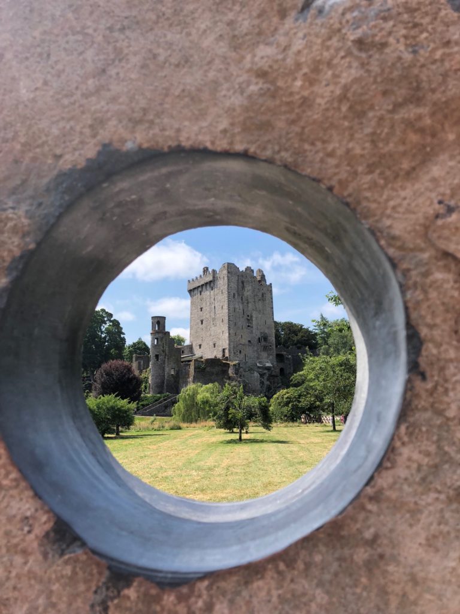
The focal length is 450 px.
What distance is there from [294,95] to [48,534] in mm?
1583

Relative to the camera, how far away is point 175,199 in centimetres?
182

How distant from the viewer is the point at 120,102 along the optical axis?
5.13 feet

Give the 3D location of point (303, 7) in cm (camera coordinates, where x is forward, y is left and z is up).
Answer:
(151, -24, 100)

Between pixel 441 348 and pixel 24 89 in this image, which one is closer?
pixel 441 348

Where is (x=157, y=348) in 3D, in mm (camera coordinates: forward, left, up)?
(52031, 8324, -4732)

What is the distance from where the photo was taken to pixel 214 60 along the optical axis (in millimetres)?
1530

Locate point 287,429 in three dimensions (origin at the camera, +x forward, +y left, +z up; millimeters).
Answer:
(28125, -3566, -7599)

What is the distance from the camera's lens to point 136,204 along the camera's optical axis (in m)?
1.76

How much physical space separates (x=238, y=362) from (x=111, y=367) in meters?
14.4

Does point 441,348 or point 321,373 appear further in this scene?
point 321,373

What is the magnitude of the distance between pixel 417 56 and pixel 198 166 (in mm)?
787

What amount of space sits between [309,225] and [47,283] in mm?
1039

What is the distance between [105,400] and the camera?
82.0 feet

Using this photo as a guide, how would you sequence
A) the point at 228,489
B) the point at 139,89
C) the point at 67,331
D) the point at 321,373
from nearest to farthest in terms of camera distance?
the point at 139,89, the point at 67,331, the point at 228,489, the point at 321,373

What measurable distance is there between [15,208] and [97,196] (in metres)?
0.28

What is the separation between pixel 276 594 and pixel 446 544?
491 millimetres

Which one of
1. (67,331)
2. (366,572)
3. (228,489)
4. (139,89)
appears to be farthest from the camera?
(228,489)

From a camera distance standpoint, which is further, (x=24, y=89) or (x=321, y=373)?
(x=321, y=373)

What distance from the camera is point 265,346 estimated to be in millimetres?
53469

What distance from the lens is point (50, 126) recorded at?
1.58m

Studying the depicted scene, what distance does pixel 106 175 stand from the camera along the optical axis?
1.55 metres

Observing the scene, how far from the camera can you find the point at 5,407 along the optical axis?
4.99 feet
